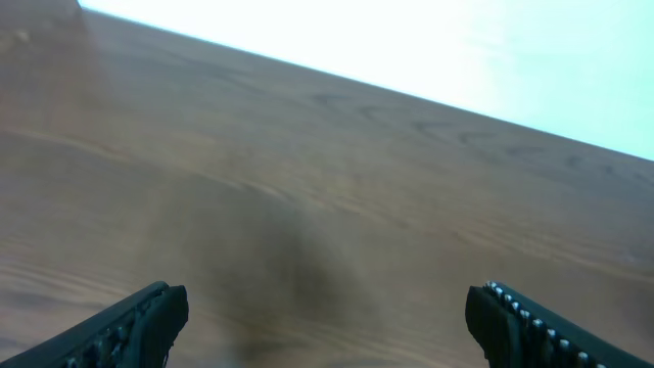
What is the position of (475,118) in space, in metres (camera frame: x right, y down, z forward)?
(0.311, -0.142, 0.706)

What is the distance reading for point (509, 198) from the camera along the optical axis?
56.2 centimetres

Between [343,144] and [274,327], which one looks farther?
[343,144]

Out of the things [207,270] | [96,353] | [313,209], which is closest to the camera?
[96,353]

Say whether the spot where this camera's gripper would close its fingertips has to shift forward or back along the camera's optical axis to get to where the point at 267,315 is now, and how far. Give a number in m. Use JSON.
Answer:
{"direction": "forward", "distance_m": 0.265}

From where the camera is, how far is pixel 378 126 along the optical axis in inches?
24.30

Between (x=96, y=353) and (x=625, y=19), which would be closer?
(x=96, y=353)

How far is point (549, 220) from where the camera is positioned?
1.800 ft

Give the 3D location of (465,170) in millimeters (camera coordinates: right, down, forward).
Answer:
(241, -25, 588)

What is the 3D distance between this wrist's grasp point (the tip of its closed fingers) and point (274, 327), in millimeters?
290

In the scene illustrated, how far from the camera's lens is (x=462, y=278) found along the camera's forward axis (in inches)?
17.38

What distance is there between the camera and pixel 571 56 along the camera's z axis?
0.612 m

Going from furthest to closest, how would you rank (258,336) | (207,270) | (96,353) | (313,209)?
(313,209)
(207,270)
(258,336)
(96,353)

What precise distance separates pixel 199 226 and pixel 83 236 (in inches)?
4.90

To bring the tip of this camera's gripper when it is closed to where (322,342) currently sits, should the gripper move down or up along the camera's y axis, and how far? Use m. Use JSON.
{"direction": "down", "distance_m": 0.135}

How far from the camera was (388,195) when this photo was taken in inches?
20.05

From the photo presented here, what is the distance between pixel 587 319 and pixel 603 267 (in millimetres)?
115

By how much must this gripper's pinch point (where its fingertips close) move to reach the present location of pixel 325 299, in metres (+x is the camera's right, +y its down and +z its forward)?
(-0.004, 0.099, 0.290)

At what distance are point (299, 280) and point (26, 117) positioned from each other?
0.451 m

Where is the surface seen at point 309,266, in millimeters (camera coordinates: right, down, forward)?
(-25, 100, 407)

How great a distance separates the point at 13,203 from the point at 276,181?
1.007ft

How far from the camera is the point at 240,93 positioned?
59.4 centimetres

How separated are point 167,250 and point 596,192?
738 mm

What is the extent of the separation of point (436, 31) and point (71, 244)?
646 mm

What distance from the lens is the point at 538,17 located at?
1.876 feet

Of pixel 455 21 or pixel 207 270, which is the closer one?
pixel 207 270

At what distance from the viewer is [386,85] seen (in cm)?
70.3
